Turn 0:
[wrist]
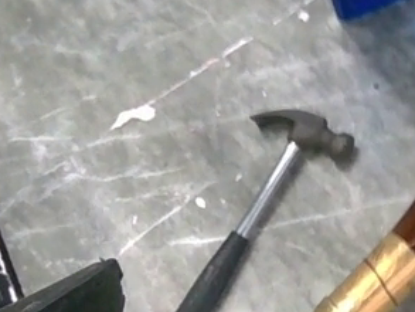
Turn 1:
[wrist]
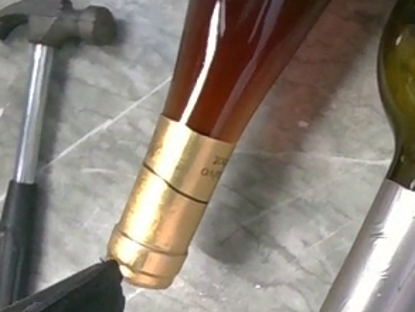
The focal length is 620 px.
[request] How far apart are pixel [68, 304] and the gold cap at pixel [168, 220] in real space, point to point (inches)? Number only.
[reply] 4.2
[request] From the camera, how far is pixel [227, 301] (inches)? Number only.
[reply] 10.8
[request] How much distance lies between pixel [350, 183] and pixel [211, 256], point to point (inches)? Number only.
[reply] 2.8
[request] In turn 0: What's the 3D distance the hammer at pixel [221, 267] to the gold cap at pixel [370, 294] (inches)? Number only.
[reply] 4.2
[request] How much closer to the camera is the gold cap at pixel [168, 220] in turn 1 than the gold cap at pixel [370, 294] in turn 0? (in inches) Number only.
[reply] 2.3
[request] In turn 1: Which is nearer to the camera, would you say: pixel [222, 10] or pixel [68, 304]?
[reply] pixel [68, 304]
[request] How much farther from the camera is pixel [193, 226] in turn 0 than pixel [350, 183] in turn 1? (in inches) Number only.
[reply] 5.6
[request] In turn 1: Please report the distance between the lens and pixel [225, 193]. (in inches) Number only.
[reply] 10.9
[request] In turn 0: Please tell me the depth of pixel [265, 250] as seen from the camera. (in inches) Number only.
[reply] 14.7
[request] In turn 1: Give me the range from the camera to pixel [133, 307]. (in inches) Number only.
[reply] 11.5
